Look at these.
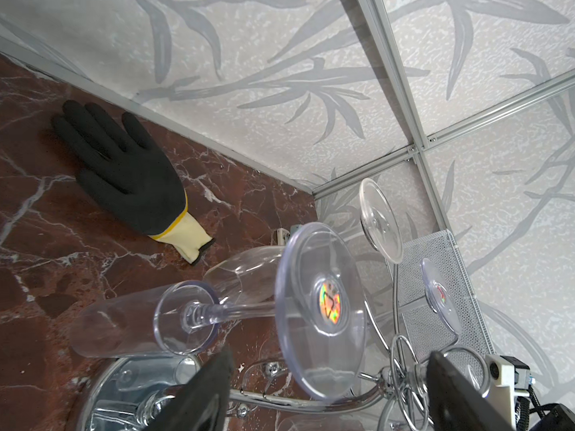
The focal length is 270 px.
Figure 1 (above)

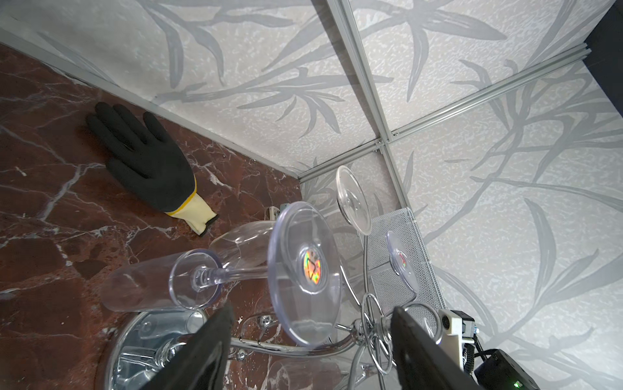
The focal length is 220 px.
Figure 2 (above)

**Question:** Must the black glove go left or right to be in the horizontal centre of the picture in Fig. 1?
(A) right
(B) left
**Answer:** A

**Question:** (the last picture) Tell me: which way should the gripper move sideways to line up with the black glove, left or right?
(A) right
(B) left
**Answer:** B

